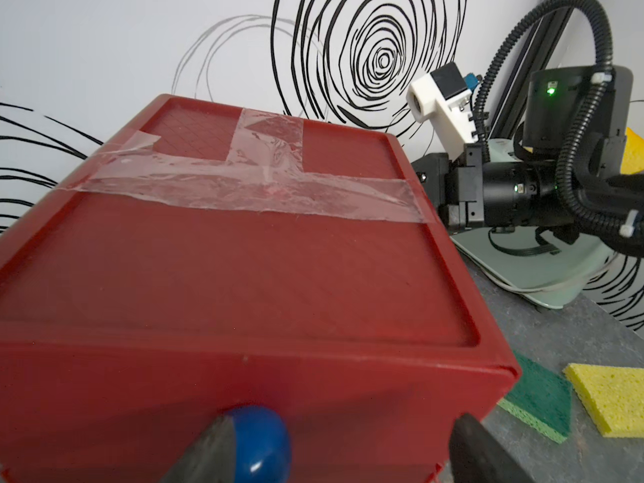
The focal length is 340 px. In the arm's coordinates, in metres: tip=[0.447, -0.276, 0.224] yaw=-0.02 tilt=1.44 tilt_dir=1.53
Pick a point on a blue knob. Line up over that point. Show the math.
Blue knob: at (261, 454)
Going straight down, the gripper lands at: (341, 427)
Offset right in the image ~ -0.021 m
Offset up in the image ~ -0.002 m
Image right, in the arm's axes = (cos(yaw), sin(yaw)) = (cos(-0.02), sin(-0.02)) = (1.000, -0.020)
Image up, in the arm's axes = (-sin(yaw), cos(yaw)) = (0.020, 1.000)
Move = offset right * image right + offset up * image up = -0.021 * (1.000, -0.020) + (-0.002) * (0.020, 1.000) = (-0.021, -0.002) m
Goal = tip + move = (0.447, -0.276) + (-0.021, -0.002) = (0.426, -0.278) m
Distance to move = sqrt((-0.021)**2 + (-0.002)**2) = 0.021 m
Lined up to begin with (within 0.02 m)? 0.021 >= 0.02, so no
